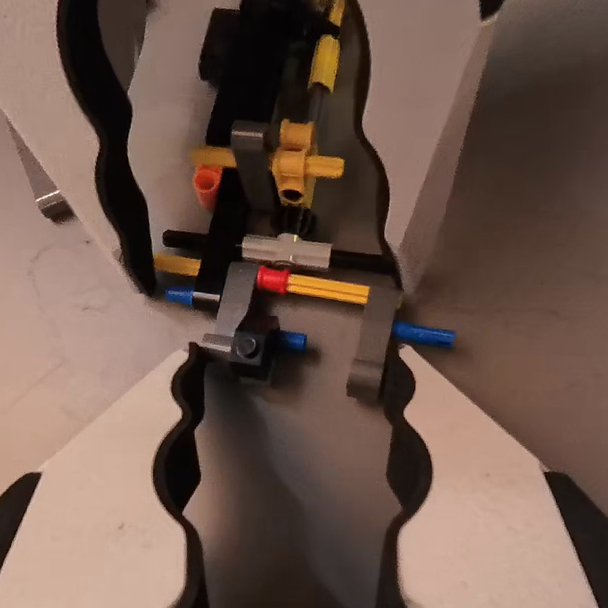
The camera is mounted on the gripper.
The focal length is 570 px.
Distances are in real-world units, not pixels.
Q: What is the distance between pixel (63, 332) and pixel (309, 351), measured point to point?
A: That's roughly 7.0 cm.
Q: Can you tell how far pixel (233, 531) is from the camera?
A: 13.8 cm, roughly.
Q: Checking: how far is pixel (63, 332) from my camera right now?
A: 16.1 cm or so.
